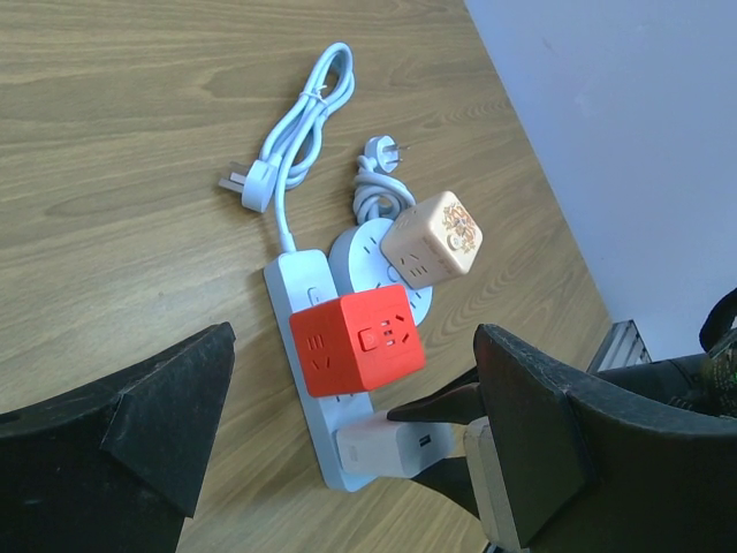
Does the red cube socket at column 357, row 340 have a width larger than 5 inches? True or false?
false
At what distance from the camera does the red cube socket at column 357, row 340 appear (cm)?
26.8 centimeters
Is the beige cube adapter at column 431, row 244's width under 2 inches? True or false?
false
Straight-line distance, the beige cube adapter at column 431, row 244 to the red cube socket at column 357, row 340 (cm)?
11.8 centimeters
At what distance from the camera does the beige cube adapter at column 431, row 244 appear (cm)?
35.1 centimeters
